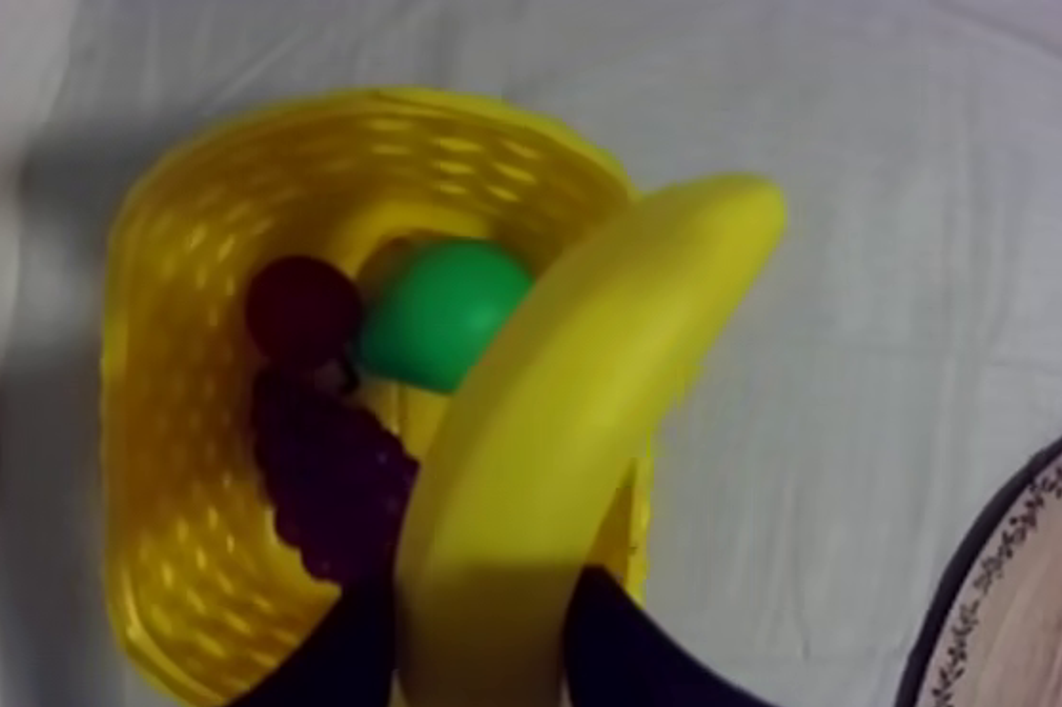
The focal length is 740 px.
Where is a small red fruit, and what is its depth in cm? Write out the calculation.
Location: (302, 305)
Opposite edges: (304, 256), (304, 370)
Size in pixels = 370 − 256 = 114 px
Real size ≈ 4.9 cm
Depth = focal length × real size / size in pixels = 740 × 4.9 / 114 = 31.8 cm
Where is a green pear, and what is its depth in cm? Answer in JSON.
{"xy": [450, 313], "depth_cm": 28.8}
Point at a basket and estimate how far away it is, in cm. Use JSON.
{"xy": [185, 286], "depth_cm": 28.0}
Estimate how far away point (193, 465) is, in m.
0.284
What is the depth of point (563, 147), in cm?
24.3
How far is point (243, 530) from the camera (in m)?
0.307
